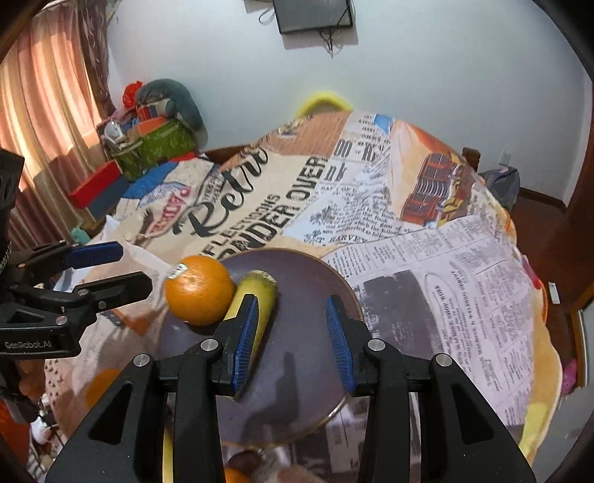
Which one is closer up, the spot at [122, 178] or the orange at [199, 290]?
The orange at [199, 290] is nearer the lens.

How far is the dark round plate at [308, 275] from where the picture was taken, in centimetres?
It's about 21.9 centimetres away.

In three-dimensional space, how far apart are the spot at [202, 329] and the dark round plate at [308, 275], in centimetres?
About 11.9 centimetres, straight-line.

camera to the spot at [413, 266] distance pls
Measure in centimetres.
Estimated at 21.7 centimetres.

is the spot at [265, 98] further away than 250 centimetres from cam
no

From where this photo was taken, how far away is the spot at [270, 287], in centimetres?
20.0 centimetres from the camera.

